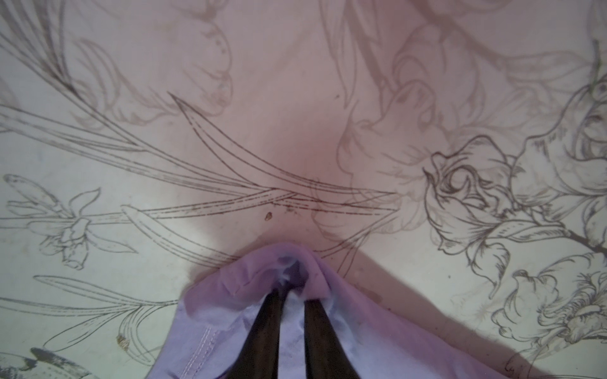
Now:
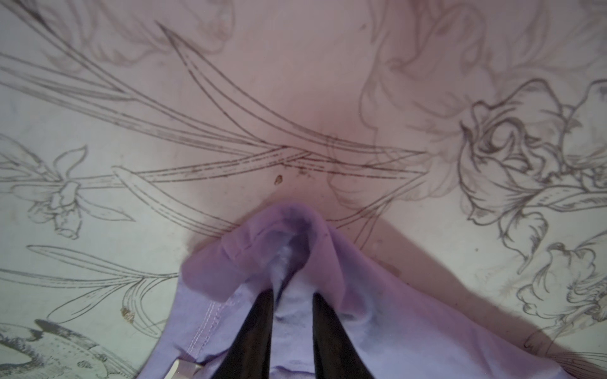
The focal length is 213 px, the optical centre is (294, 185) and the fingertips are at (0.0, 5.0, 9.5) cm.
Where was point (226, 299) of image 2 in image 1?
[222, 325]
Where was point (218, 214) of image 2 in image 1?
[214, 246]
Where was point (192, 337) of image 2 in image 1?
[186, 364]
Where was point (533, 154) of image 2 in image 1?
[487, 194]
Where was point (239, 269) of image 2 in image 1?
[237, 301]
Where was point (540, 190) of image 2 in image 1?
[498, 224]
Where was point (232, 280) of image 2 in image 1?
[230, 308]
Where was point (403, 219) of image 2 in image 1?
[380, 250]
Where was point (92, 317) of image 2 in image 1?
[87, 345]
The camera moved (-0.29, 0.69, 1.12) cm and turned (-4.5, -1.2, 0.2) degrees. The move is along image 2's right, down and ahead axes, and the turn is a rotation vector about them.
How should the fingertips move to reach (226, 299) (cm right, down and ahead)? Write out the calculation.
In image 1: (222, 325)
Lens distortion: small
With the camera's turn undone = (222, 325) rotated by (4.5, 1.2, -0.2) degrees = (231, 302)
Parallax in x = 231 − 226 = 5 px, too small to triangulate
Estimated depth ≈ 9.4 cm
Right of the camera ≈ -3.0 cm
Down from the camera ≈ 4.7 cm
From the fingertips = (right, down, depth) − fingertips = (-3.0, 4.7, 9.4) − (0.0, 5.0, 9.5) = (-3.0, -0.3, -0.1) cm
Is that point where the fingertips would close? maybe
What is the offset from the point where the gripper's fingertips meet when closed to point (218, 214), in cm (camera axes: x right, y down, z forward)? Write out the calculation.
In image 1: (214, 246)
Lens distortion: small, but non-square pixels can throw off triangulation
Estimated depth ≈ 8.2 cm
Right of the camera = (x − centre x) × depth / focal length = (218 − 294) × 8.2 / 213 = -2.9 cm
Down from the camera = (y − centre y) × depth / focal length = (214 − 185) × 8.2 / 213 = 1.1 cm
From the fingertips = (right, down, depth) − fingertips = (-2.9, 1.1, 8.2) − (0.0, 5.0, 9.5) = (-2.9, -3.9, -1.3) cm
Is that point where the fingertips would close? no
